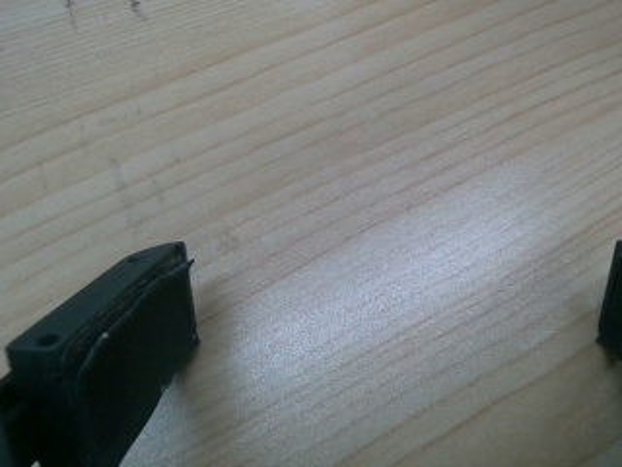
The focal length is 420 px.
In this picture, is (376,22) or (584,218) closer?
(584,218)

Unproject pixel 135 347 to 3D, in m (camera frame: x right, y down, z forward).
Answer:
(-0.028, 0.018, 0.069)

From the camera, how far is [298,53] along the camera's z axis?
14.0 cm

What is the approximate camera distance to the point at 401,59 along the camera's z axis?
0.135 metres

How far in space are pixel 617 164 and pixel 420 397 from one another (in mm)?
88

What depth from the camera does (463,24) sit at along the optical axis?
139 millimetres

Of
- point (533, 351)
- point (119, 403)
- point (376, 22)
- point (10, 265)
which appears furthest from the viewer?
point (376, 22)

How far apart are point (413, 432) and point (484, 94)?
100 mm

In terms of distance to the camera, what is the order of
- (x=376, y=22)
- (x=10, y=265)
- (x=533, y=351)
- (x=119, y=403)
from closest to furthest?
(x=119, y=403)
(x=533, y=351)
(x=10, y=265)
(x=376, y=22)

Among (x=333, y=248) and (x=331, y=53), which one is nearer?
(x=333, y=248)

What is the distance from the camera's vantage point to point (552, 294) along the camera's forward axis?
0.102m

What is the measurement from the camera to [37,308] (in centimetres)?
11.4

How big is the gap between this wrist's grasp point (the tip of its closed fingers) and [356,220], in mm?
14

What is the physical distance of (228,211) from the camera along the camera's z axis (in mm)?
120

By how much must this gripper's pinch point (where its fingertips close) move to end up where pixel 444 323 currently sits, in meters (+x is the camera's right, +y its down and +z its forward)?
(0.013, 0.015, -0.010)

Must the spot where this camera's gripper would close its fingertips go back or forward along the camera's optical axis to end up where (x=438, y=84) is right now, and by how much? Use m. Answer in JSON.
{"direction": "forward", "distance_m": 0.018}

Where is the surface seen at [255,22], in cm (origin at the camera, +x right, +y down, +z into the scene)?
(-1.9, -7.2, 14.7)

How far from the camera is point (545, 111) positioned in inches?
4.83

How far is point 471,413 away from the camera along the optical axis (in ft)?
0.308

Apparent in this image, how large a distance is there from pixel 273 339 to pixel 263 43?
9.7 cm

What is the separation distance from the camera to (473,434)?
9.2cm

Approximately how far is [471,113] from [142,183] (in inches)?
3.92

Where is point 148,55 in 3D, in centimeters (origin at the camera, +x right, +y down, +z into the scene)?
(-5.3, -5.9, 14.5)

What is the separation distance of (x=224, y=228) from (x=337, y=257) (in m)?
0.032

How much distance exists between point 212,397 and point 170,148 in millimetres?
72

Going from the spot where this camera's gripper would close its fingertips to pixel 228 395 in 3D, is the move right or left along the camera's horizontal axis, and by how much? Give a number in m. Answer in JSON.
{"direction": "left", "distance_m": 0.039}

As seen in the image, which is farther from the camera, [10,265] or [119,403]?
[10,265]
